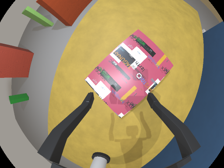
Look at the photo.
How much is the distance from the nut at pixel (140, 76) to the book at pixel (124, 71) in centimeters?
4.4cm
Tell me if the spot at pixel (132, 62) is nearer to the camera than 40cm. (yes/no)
yes
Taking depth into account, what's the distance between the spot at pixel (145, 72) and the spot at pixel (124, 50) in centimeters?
8.5cm
